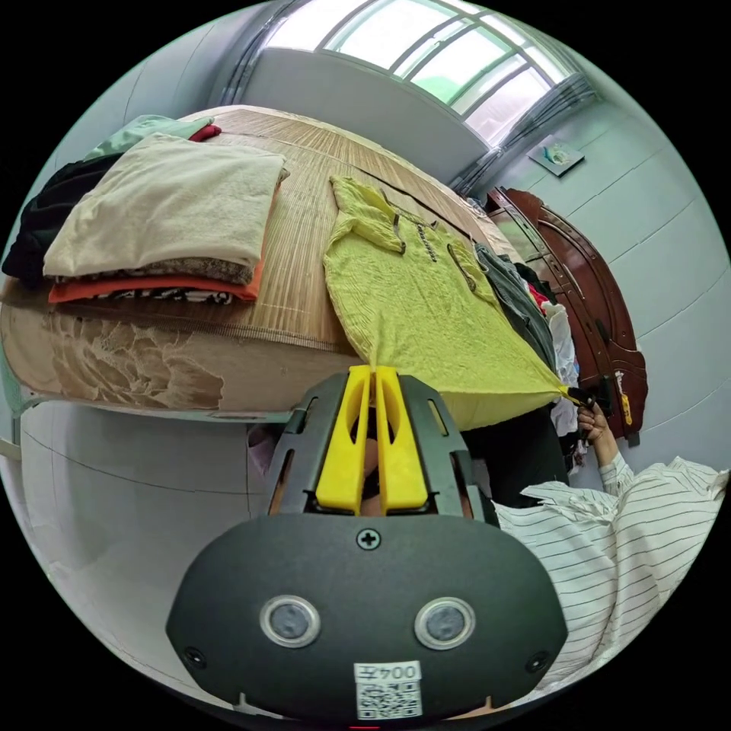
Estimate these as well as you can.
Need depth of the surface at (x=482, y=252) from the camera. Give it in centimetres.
86.0 centimetres

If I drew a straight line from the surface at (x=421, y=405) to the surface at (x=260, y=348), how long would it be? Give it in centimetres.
23.9 centimetres

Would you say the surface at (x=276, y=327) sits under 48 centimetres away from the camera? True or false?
true

